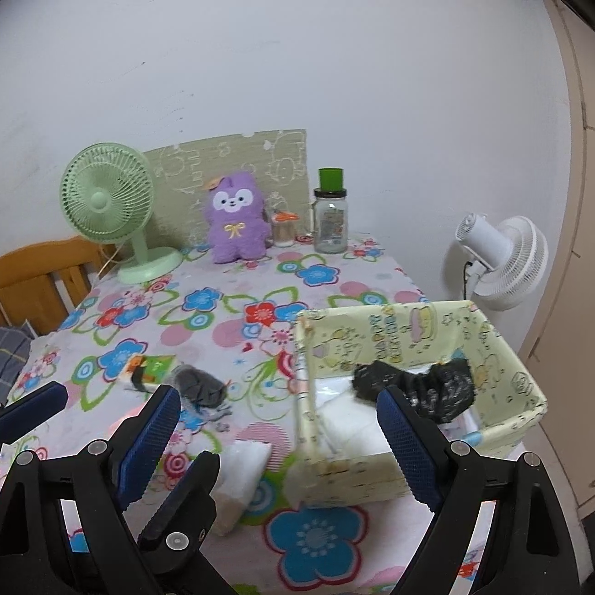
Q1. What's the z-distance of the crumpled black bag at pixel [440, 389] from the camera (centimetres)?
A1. 18.7 centimetres.

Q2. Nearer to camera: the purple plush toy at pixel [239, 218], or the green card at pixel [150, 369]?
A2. The green card.

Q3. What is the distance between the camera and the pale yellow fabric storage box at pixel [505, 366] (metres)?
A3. 0.186 metres.

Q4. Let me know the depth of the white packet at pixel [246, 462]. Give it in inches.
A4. 8.6 inches.

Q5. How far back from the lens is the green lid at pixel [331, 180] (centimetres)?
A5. 52.3 centimetres.

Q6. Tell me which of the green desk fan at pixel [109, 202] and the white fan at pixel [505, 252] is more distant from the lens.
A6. The white fan.

